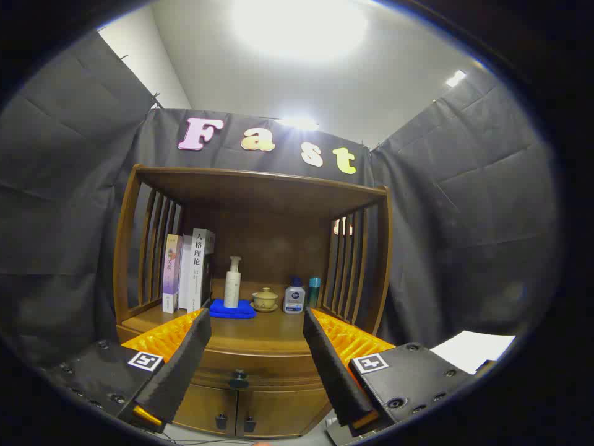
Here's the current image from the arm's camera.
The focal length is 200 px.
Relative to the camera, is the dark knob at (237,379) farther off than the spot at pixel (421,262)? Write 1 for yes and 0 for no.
0

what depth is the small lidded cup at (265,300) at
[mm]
532

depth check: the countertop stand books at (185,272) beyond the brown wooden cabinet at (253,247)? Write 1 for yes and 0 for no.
0

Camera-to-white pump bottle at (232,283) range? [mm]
515

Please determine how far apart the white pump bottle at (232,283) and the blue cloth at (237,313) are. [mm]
99

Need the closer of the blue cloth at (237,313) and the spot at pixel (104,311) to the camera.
blue cloth at (237,313)

